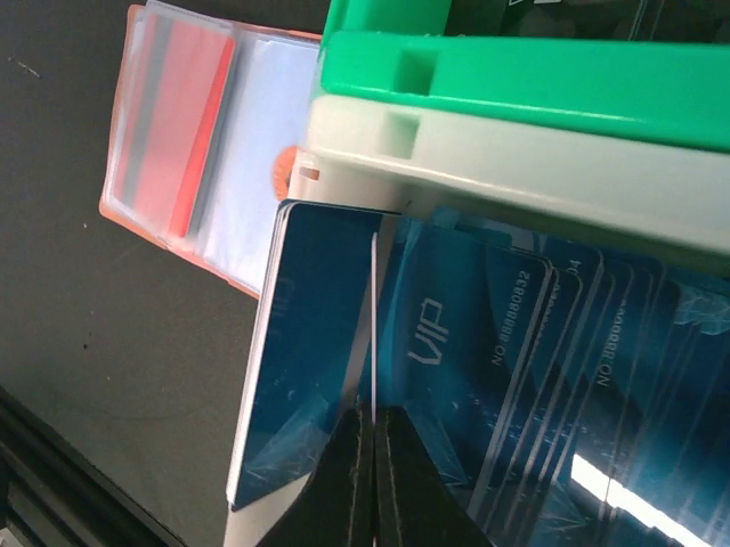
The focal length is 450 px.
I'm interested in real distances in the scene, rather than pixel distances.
Question: What distance separates the spot at pixel (570, 393) from the spot at pixel (102, 258)? Answer in a sentence.
Answer: The distance is about 23.8 centimetres.

Question: Next, the distance between the spot at pixel (284, 284) and the spot at pixel (310, 40). Answer in a sentence.
Answer: I'd say 11.6 centimetres.

Question: Quick check: how far is the spot at pixel (564, 304) from the spot at pixel (212, 504)? Tell me briefly.
Answer: Around 19.1 centimetres.

Question: Estimate how far from the lens the spot at pixel (310, 40) is. Answer in a sentence.
Answer: That's 16.2 centimetres.

Question: Which is farther away in this picture, the spot at pixel (284, 284) or the spot at pixel (212, 504)? Answer in a sentence.
Answer: I'd go with the spot at pixel (212, 504).

Question: What's the camera's distance to the spot at pixel (102, 258)? Answer in a sentence.
Answer: I'd say 24.1 centimetres.

Question: Is the spot at pixel (614, 390) less than 5.8 centimetres from the camera?
Answer: No.

Question: Would you say the spot at pixel (570, 393) sits under 6.6 centimetres away from the camera?
Answer: No.

